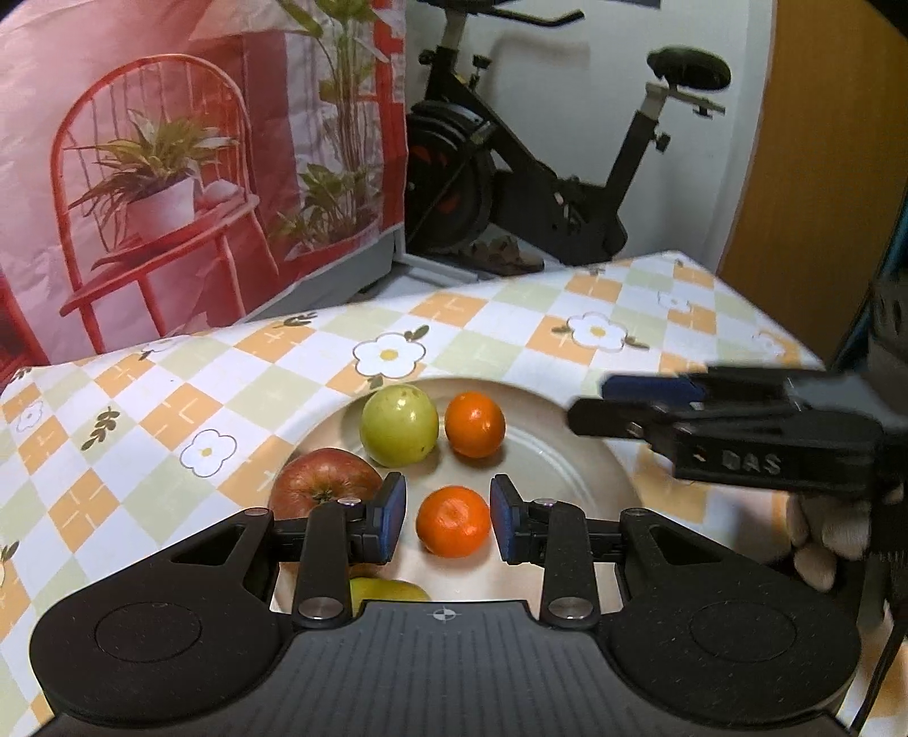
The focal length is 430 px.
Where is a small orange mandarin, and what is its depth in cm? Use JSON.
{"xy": [474, 420], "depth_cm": 23.6}
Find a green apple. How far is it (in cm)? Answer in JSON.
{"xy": [398, 423], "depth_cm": 22.3}
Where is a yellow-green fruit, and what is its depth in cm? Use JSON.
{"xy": [364, 589], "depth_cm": 15.0}
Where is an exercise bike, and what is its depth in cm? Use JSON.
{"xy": [458, 193], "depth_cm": 118.4}
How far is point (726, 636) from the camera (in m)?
0.045
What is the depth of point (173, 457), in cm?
24.9
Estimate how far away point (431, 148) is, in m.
1.121
